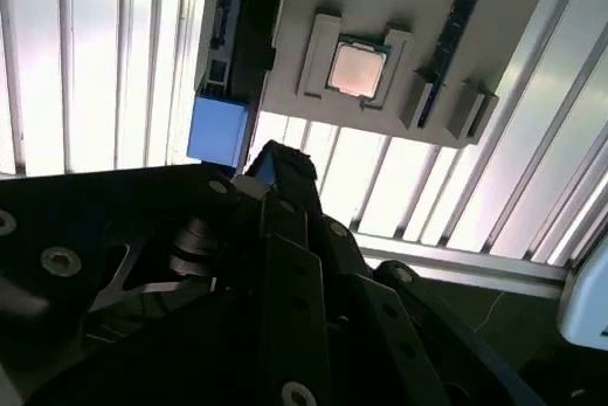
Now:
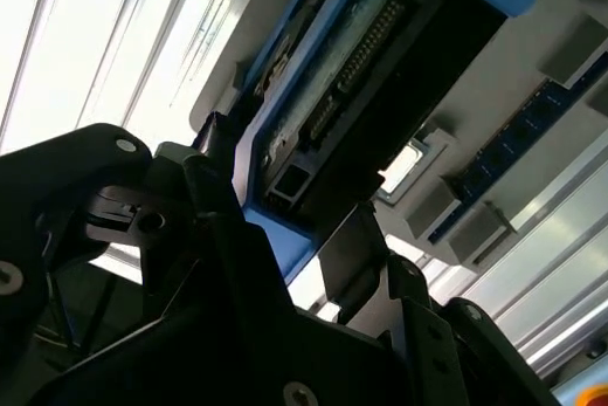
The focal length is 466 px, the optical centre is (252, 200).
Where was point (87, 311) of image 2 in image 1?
hidden
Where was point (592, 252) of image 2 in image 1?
[594, 92]
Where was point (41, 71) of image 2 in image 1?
[78, 93]
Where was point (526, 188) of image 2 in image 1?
[497, 56]
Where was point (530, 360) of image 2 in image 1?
[578, 219]
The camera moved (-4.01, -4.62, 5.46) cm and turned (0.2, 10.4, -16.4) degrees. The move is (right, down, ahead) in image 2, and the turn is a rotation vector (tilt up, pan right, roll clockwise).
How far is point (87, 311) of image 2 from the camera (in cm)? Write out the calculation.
Match in image 1: hidden, so can't triangulate
Estimated depth ≈ 142.3 cm
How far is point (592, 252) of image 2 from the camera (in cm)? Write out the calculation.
Match in image 1: (594, 92)
Lens distortion: small
With the camera's turn undone = (594, 92) rotated by (-0.2, -10.4, 16.4) degrees = (493, 184)
Disparity in x = 493 - 592 = -99 px
Pixels from centre = 493 - 252 = 241 px
Depth = (focal length × move right - pixels from centre × move ahead) / disparity = (466 × (-4.01) - 241 × 5.46) / (-99) = (-1868.66 - 1315.86) / (-99) = -3184.52 / (-99) = 32.2 cm
